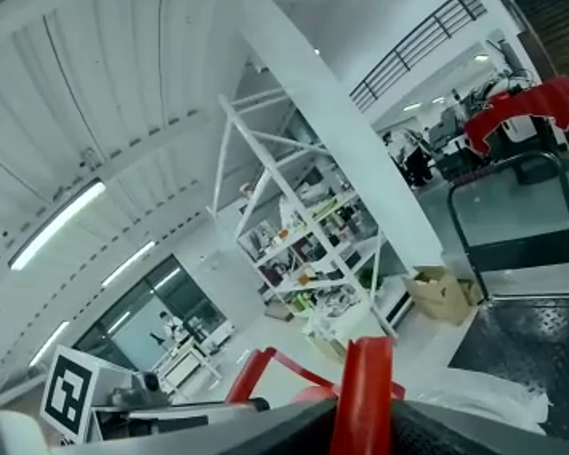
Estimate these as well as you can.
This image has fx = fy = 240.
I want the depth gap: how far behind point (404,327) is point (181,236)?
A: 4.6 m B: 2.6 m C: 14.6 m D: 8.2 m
A: 4.6 m
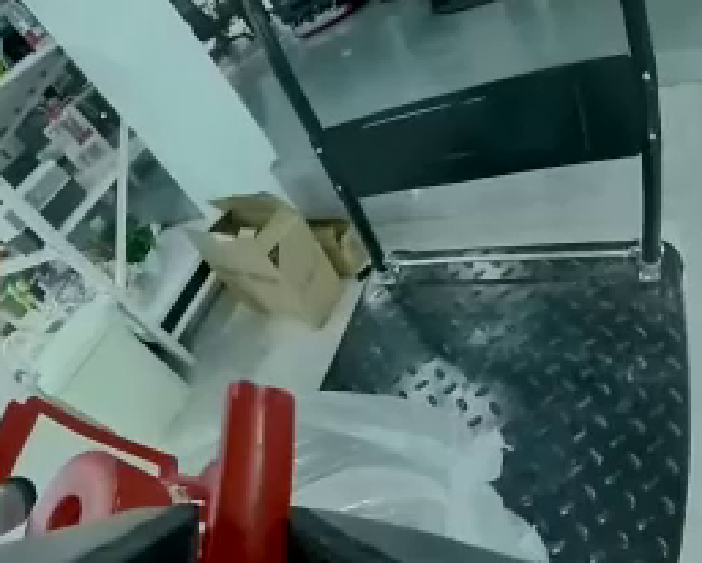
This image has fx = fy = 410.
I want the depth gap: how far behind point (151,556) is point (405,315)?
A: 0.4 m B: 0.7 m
B: 0.7 m
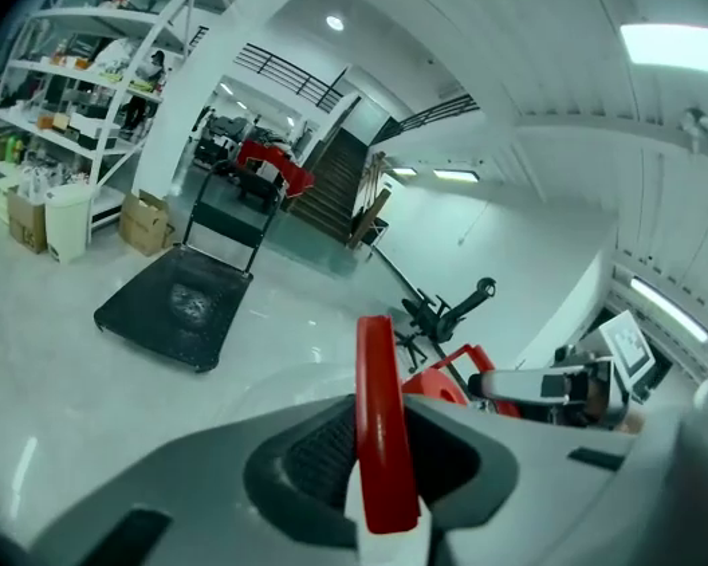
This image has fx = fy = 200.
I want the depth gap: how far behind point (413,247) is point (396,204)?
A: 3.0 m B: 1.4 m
B: 1.4 m
